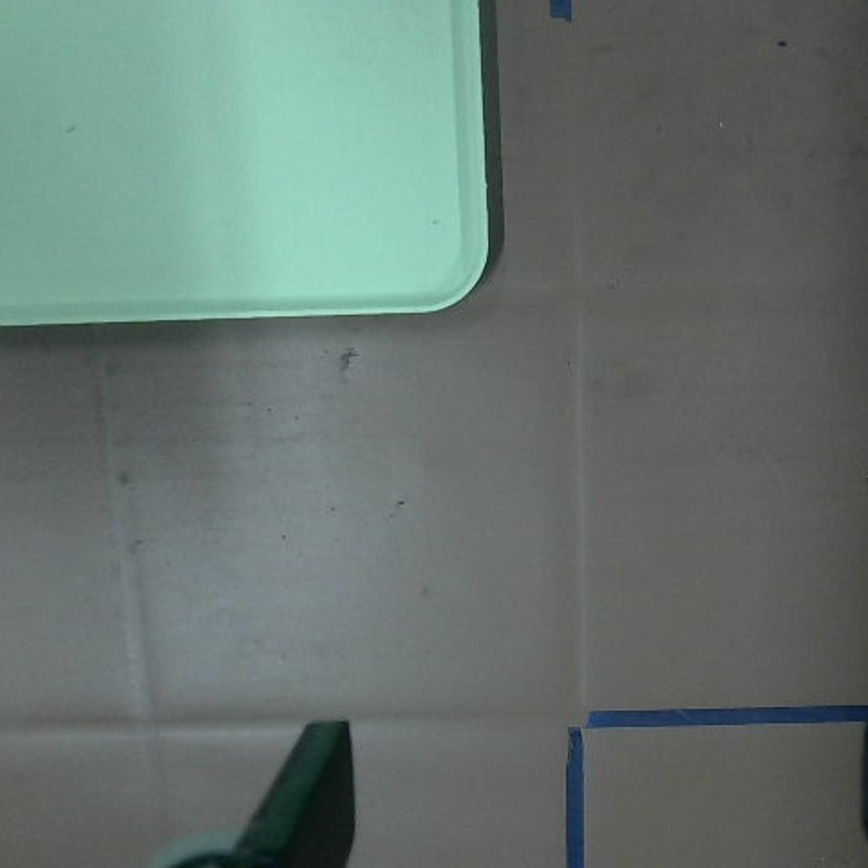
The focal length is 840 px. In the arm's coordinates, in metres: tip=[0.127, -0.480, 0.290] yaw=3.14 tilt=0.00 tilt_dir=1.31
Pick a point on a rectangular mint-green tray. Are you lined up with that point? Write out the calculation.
Rectangular mint-green tray: pixel (172, 158)
Spot straight below the gripper: (568, 486)
Error right in the image: about -0.194 m
Error up in the image: about 0.173 m
Image right, in the arm's axes = (cos(yaw), sin(yaw)) = (cos(3.14), sin(3.14)) = (-1.000, 0.002)
Image up, in the arm's axes = (-sin(yaw), cos(yaw)) = (-0.002, -1.000)
Move = error right * image right + error up * image up = -0.194 * (-1.000, 0.002) + 0.173 * (-0.002, -1.000) = (0.194, -0.173) m
New position = tip + move = (0.127, -0.480) + (0.194, -0.173) = (0.321, -0.653) m
Distance to move = sqrt(0.194^2 + (-0.173)^2) = 0.260 m
Lined up (within 0.02 m)? 0.260 >= 0.02, so no
